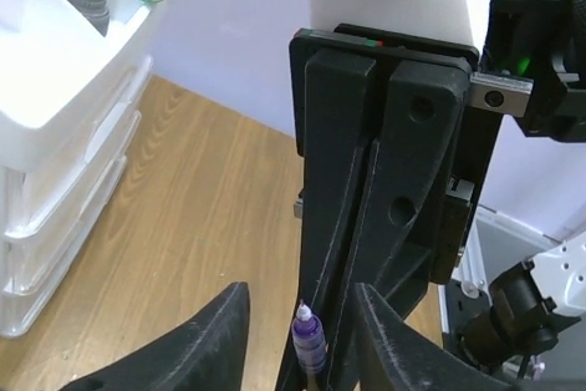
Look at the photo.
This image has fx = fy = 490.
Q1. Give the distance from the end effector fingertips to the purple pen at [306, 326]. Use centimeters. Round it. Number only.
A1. 1

